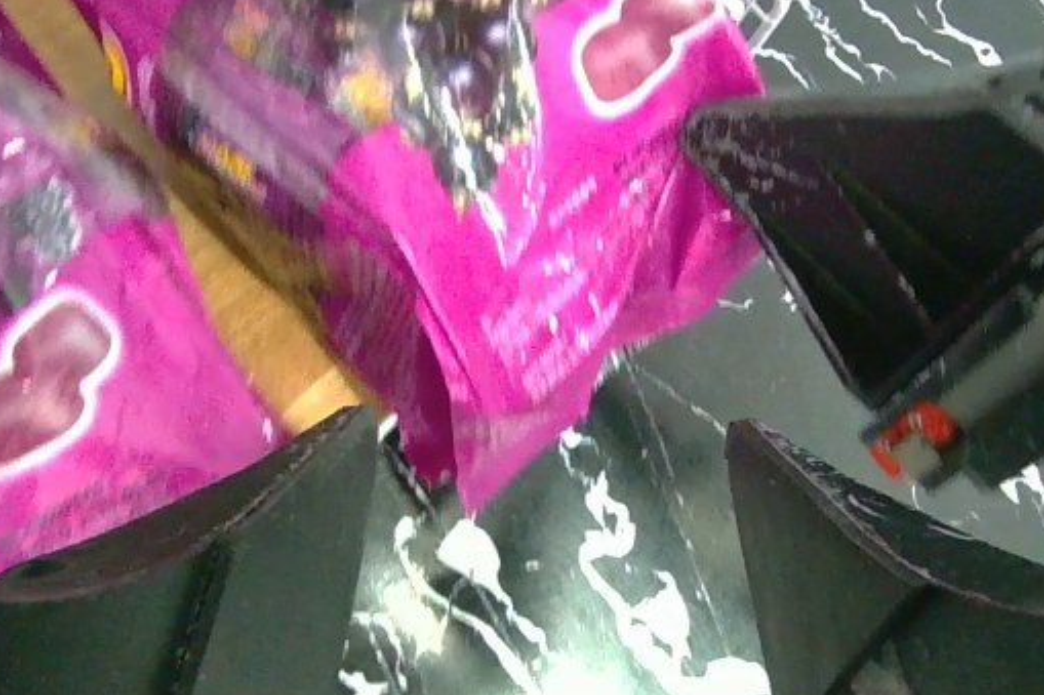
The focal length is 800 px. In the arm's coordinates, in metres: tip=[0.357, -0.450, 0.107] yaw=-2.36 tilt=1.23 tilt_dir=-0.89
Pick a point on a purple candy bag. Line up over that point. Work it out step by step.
Purple candy bag: at (429, 72)
Where the gripper would land: (518, 464)
Offset right in the picture ≈ -0.029 m
Offset up in the picture ≈ 0.068 m
Picture right, in the arm's axes = (cos(yaw), sin(yaw)) = (cos(-2.36), sin(-2.36)) = (-0.710, -0.704)
Picture up, in the arm's axes = (-sin(yaw), cos(yaw)) = (0.704, -0.710)
Move = offset right · picture right + offset up · picture up = -0.029 · (-0.710, -0.704) + 0.068 · (0.704, -0.710) = (0.068, -0.028) m
Goal = tip + move = (0.357, -0.450) + (0.068, -0.028) = (0.425, -0.478) m
Length of the move = √(0.068² + (-0.028)²) = 0.074 m
Lined up already (within 0.02 m)? 0.074 ≥ 0.02, so no
